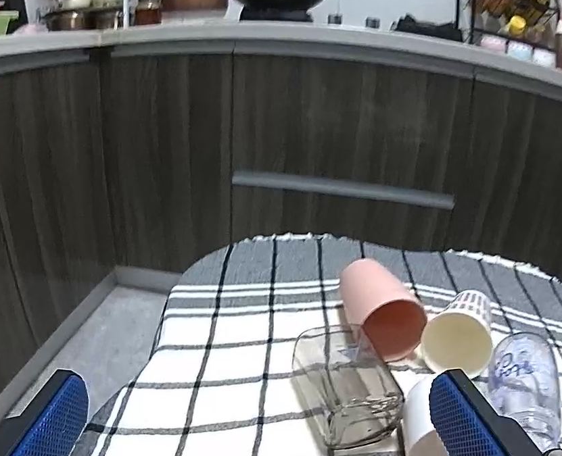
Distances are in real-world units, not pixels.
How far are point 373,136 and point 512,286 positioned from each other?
57.1cm

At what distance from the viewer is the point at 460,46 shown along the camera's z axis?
2.801ft

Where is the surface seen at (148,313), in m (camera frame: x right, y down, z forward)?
(-0.406, 0.259, 1.210)

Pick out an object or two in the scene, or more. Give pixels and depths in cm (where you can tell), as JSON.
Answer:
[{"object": "square clear glass", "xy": [347, 397]}, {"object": "patterned paper cup", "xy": [458, 340], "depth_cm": 36.0}, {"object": "white cup", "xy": [425, 436]}, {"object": "pink cup", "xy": [381, 309]}, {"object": "clear plastic cup", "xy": [526, 392]}]

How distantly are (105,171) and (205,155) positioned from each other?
0.32 metres

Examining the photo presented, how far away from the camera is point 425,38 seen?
0.86m

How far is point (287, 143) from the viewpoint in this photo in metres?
1.04

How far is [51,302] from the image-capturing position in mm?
928

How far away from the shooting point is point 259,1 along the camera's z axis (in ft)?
3.63

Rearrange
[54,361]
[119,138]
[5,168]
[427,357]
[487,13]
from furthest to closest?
[487,13], [119,138], [54,361], [5,168], [427,357]

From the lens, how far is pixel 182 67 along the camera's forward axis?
0.99 meters

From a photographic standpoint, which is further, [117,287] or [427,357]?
[117,287]

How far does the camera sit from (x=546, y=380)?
0.892 feet

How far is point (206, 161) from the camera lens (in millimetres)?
1090

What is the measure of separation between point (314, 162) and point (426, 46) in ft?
1.34

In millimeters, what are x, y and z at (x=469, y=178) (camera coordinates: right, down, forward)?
(488, -135, 999)

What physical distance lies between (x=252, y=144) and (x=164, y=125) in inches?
9.74

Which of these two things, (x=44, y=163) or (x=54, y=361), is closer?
(x=44, y=163)
